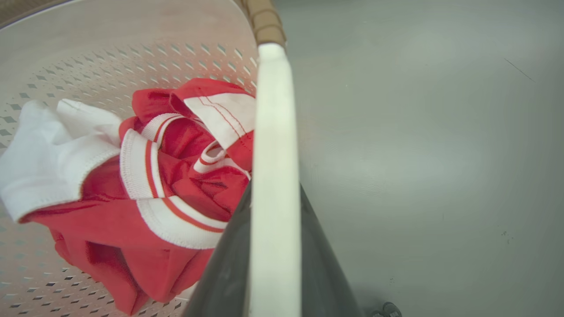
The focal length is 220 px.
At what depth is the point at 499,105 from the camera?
12.68 inches

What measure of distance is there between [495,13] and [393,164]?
0.972 feet

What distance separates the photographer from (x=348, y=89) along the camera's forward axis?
37.9 cm

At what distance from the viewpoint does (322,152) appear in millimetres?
380

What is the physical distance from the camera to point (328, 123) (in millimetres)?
380

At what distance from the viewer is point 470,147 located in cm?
32.8

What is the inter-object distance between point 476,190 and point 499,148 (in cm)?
7.4

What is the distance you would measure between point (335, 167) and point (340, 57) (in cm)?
19.8

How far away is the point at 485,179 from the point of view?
319 millimetres

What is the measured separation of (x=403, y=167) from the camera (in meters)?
0.349

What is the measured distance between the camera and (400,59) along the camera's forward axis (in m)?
0.362

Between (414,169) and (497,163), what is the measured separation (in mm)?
118

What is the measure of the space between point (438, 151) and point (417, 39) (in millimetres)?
193

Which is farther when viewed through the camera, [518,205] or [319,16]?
[319,16]

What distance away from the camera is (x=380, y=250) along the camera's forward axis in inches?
13.56

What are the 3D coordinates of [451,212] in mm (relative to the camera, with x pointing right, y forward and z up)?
(259, 325, -57)

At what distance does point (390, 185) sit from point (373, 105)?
0.449 feet

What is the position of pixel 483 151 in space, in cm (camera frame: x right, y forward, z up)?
(30.9, 32.3, 3.7)

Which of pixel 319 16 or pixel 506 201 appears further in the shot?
pixel 319 16

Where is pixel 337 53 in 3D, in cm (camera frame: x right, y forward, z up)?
(10.0, 38.7, 21.9)
